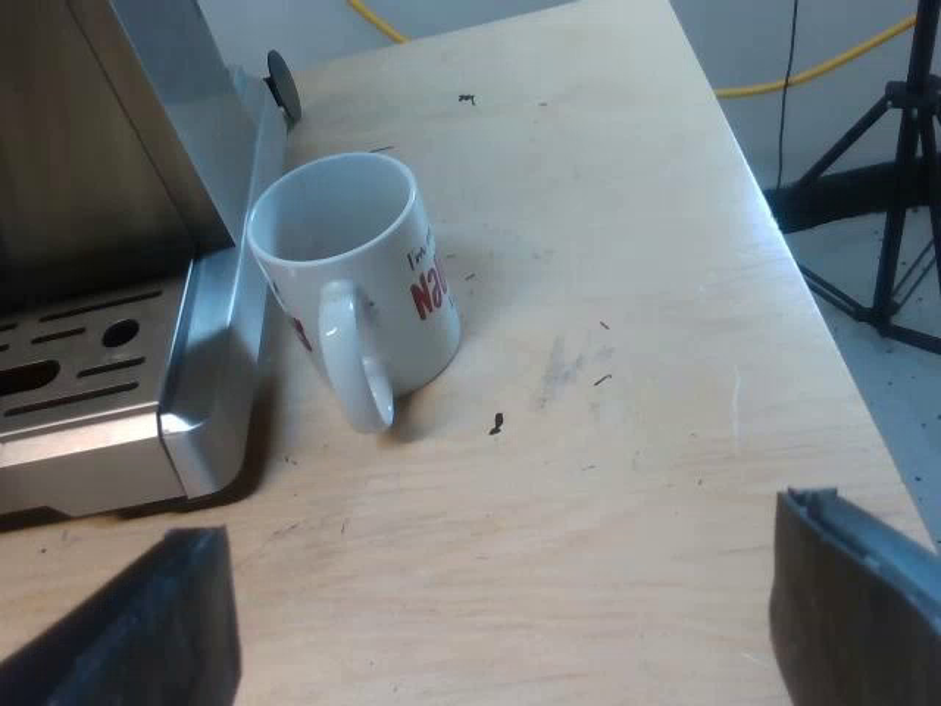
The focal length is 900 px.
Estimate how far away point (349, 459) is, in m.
0.43
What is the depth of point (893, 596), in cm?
8.3
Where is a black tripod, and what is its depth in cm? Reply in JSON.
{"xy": [896, 194], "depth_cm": 129.6}
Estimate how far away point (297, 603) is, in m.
0.39
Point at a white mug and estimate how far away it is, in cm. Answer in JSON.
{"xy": [360, 280], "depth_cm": 39.6}
